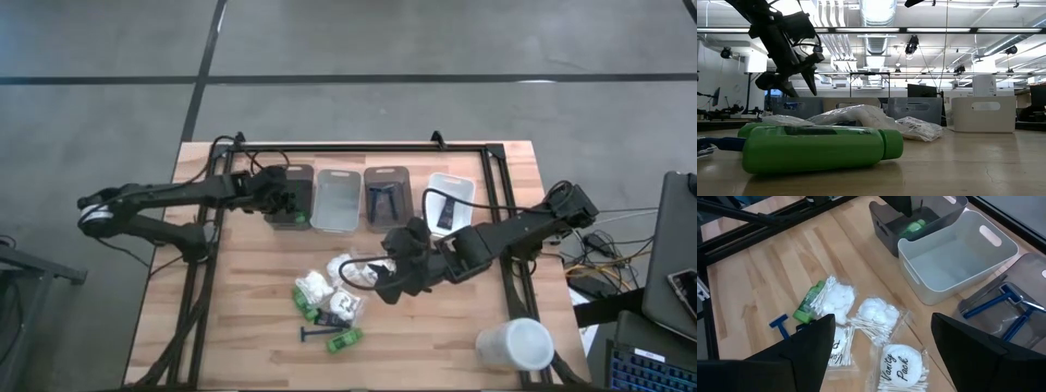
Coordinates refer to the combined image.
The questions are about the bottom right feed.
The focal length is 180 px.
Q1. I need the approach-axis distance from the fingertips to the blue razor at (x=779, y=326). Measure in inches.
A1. around 9.1in

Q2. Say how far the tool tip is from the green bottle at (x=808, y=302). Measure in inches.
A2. around 11.7in

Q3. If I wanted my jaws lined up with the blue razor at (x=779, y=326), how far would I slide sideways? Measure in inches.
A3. left by 8.1in

